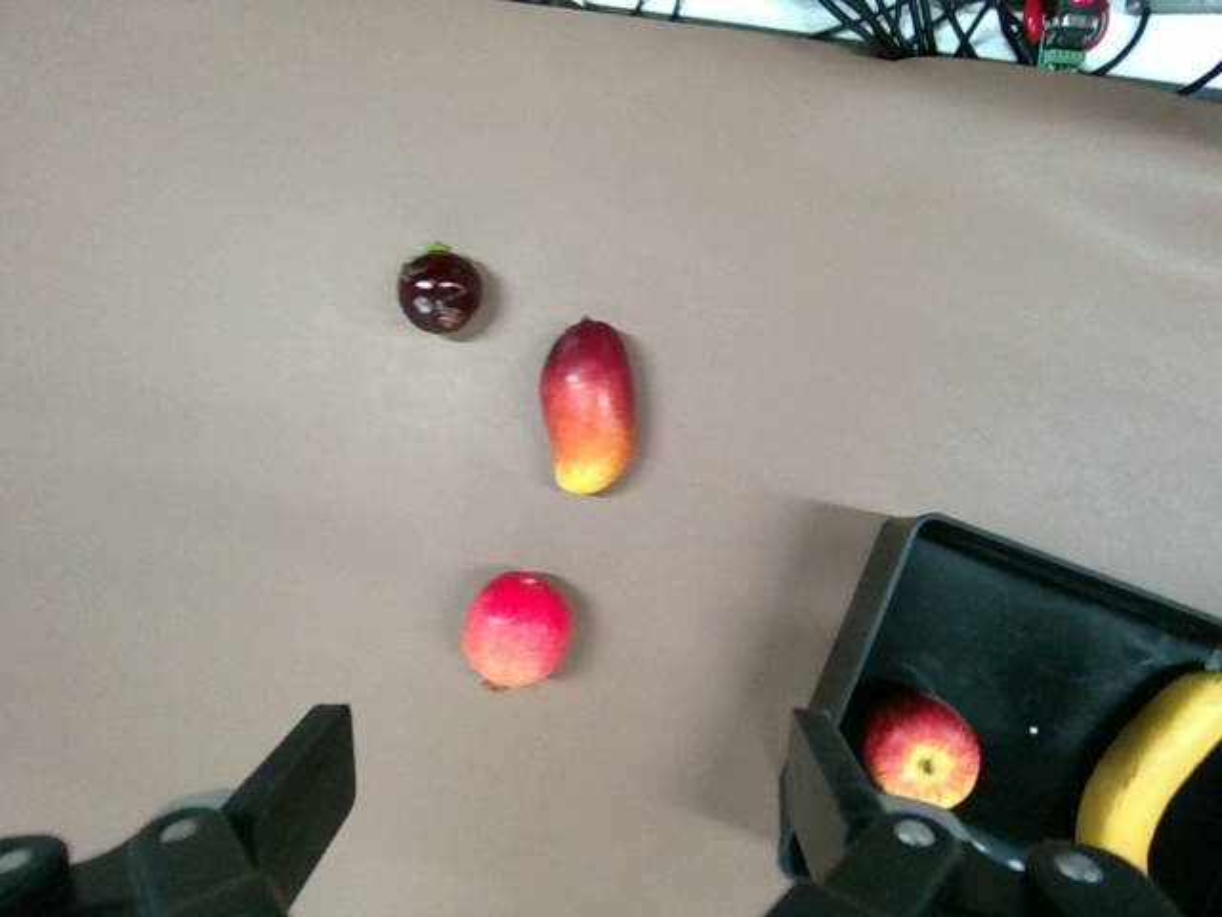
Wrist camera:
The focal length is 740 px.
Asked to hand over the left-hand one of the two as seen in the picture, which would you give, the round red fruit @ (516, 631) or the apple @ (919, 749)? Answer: the round red fruit
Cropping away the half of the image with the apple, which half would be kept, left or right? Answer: left
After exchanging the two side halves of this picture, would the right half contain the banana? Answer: no
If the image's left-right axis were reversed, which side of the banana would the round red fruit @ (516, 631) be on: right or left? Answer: right
